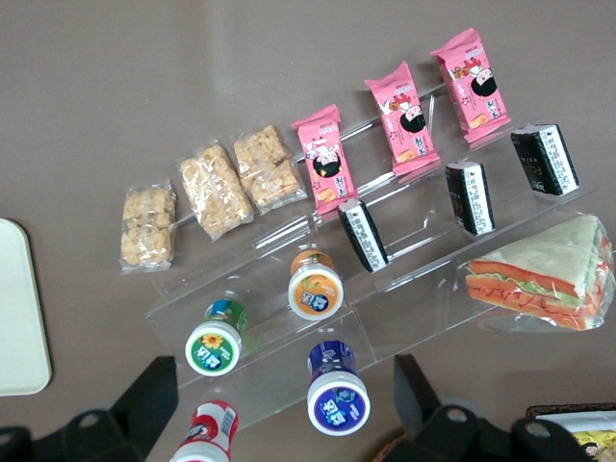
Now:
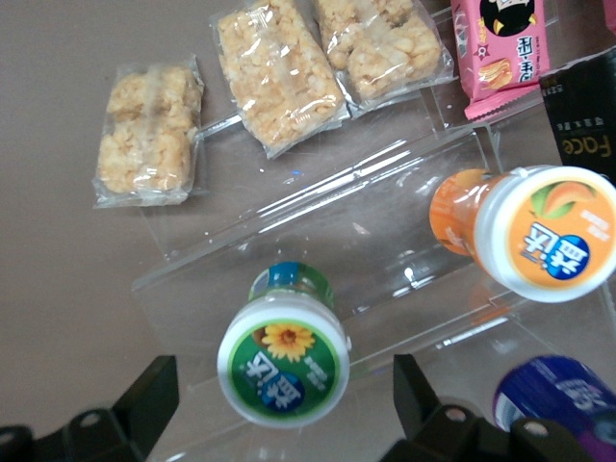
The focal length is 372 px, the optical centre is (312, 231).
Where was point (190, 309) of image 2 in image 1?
[177, 321]
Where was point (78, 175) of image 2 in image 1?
[106, 249]
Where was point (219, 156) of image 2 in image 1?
[187, 233]
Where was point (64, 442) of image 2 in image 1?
on the gripper
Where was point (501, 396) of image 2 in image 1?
[308, 358]
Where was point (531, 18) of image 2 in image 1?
[340, 168]
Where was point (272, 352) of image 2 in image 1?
[207, 346]
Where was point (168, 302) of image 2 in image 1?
[165, 318]
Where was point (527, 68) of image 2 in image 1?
[342, 192]
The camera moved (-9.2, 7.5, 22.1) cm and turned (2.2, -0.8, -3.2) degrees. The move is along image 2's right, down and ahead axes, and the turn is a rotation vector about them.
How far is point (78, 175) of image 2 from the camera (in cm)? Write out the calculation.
Match in image 1: (106, 249)
Lens distortion: small
Corrected for the turn = (106, 249) rotated by (-2.2, 0.8, 3.2) degrees = (111, 252)
Parallax in y = 252 - 175 = 77 px
Pixels from centre = 252 - 231 = 21 px
Depth = (focal length · move down - pixels from centre · move ahead) / parallax = (372 · 7.5 - 21 · 22.1) / 77 = (2790 - 464.1) / 77 = 2325.9 / 77 = 30.2 cm
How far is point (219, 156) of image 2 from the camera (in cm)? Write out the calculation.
Match in image 1: (187, 233)
Lens distortion: small
Corrected for the turn = (187, 233) rotated by (-2.2, 0.8, 3.2) degrees = (192, 240)
Parallax in y = 240 - 156 = 84 px
Pixels from centre = 240 - 231 = 9 px
Depth = (focal length · move down - pixels from centre · move ahead) / parallax = (372 · 7.5 - 9 · 22.1) / 84 = (2790 - 198.9) / 84 = 2591.1 / 84 = 30.8 cm
